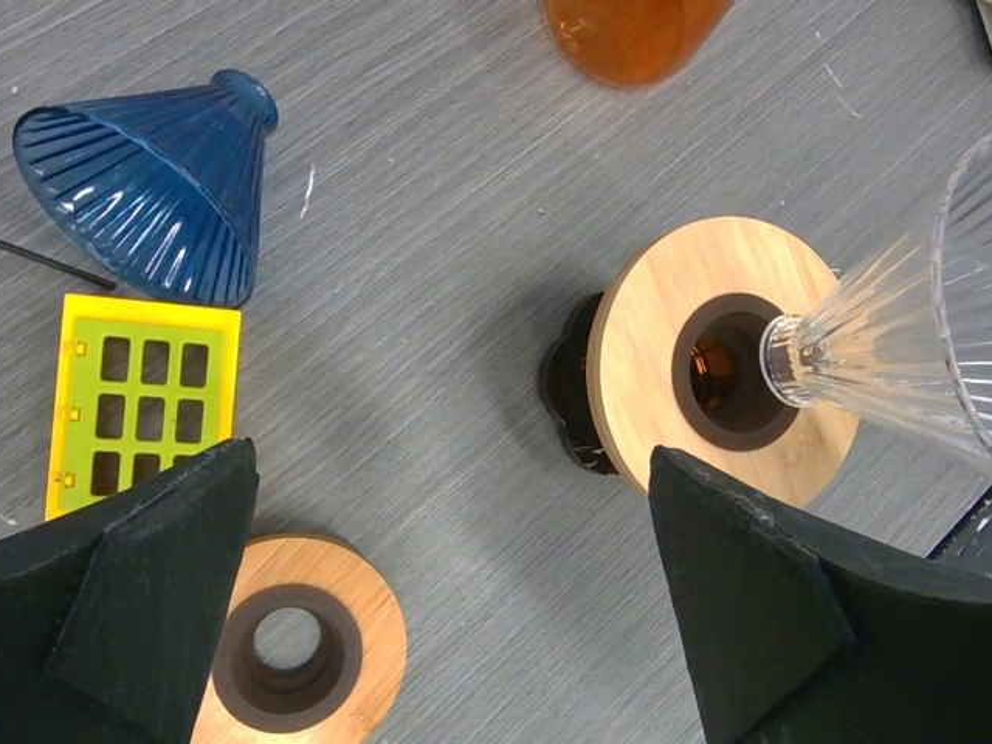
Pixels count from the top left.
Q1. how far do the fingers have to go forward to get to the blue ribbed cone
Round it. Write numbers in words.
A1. fifteen centimetres

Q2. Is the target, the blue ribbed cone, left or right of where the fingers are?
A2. left

